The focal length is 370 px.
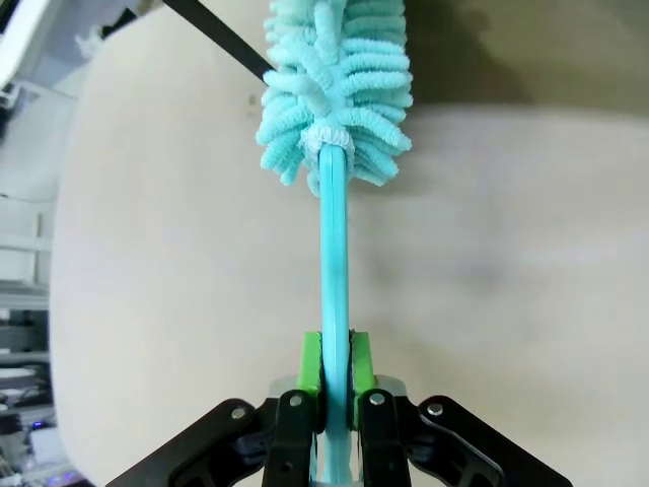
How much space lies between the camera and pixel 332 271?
0.128m

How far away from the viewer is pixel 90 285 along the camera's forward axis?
33.9 centimetres

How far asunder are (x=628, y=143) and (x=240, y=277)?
278mm

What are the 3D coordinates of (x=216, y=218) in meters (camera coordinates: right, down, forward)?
(-0.086, -0.024, 0.273)

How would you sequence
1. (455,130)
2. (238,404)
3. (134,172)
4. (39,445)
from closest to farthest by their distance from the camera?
(238,404), (455,130), (134,172), (39,445)

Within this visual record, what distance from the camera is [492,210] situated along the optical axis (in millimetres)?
198

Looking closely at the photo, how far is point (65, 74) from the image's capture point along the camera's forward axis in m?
2.167

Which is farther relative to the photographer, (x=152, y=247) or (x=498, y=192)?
(x=152, y=247)

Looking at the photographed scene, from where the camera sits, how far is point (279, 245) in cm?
25.0

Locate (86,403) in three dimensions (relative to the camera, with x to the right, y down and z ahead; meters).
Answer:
(-0.281, 0.178, 0.336)

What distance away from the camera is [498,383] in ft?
0.614

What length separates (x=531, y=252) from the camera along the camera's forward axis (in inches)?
7.37

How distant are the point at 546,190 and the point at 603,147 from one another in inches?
1.99

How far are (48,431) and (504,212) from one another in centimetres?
212.0

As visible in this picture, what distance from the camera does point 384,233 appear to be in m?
0.222

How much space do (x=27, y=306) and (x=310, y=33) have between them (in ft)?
5.921

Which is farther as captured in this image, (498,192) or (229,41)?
(498,192)
